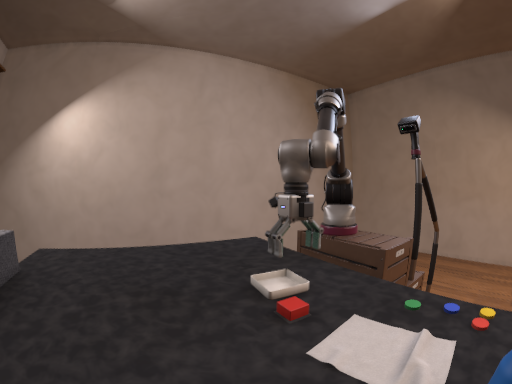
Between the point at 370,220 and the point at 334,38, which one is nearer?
the point at 334,38

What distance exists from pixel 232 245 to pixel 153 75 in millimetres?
2599

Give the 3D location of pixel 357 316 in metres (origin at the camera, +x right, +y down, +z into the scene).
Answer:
(0.229, 0.281, 0.434)

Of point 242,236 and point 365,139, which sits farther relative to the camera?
point 365,139

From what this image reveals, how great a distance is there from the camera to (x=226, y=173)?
3105 mm

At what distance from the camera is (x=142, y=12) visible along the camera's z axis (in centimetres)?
181.6

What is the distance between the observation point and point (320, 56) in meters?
2.98

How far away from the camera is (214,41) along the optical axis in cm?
262.8

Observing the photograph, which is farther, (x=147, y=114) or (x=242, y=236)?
(x=242, y=236)

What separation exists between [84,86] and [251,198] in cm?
277.8

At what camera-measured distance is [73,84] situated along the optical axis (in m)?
2.04

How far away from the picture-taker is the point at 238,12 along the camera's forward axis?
2.05 m

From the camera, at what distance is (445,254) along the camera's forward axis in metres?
2.66

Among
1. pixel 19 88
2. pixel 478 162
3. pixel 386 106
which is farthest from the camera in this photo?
pixel 386 106

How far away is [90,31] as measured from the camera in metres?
1.86

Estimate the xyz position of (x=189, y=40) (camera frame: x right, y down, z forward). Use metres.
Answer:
(-0.890, -2.028, 2.545)

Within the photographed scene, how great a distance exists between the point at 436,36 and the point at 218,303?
3612mm

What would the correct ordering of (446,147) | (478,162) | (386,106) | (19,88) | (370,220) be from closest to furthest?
1. (19,88)
2. (478,162)
3. (446,147)
4. (386,106)
5. (370,220)

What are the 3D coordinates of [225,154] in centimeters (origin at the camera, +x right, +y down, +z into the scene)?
(-41.4, -50.9, 309.2)

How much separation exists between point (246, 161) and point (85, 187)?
7.148 ft

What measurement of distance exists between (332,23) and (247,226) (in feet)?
9.66

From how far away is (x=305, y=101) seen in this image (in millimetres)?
3778

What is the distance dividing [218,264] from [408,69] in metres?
4.10
